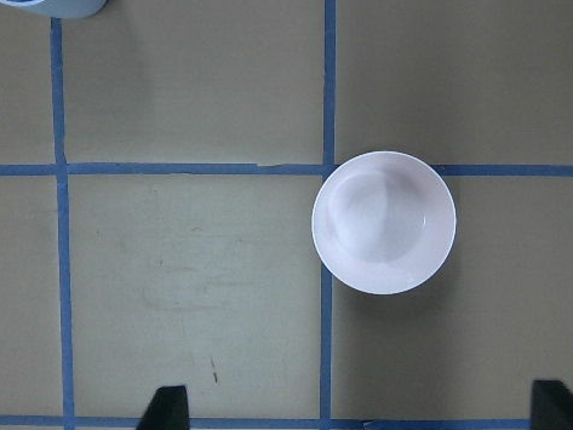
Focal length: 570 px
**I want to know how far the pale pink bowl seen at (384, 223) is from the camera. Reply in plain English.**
Its depth is about 50.6 cm.

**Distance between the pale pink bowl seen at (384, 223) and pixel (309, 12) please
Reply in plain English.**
Just about 19.6 cm.

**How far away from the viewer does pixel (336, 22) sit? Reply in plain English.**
About 48.2 cm.

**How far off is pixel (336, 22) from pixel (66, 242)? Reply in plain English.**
Looks like 31.4 cm.

